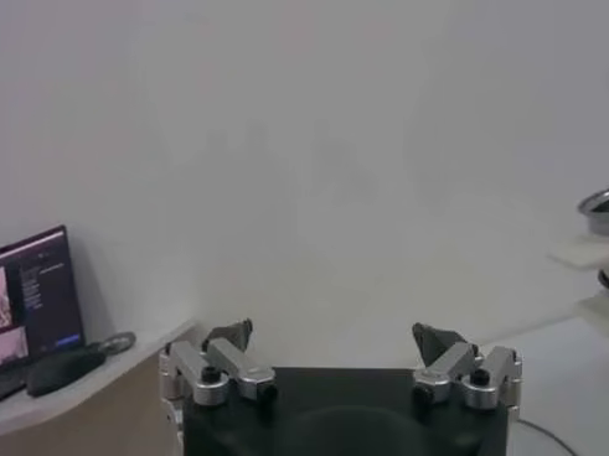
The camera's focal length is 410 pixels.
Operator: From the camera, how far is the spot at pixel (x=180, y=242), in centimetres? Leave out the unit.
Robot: 78.4
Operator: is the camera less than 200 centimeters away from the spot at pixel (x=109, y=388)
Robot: yes
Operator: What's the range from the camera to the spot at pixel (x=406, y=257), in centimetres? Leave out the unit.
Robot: 69.6
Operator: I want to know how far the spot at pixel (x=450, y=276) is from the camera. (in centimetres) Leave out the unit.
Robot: 68.2
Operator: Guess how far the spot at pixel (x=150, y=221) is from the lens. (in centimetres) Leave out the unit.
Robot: 79.5
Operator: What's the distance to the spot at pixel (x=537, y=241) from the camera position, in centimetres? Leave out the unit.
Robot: 65.2
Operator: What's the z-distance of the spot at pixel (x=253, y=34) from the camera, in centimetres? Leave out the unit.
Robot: 73.0
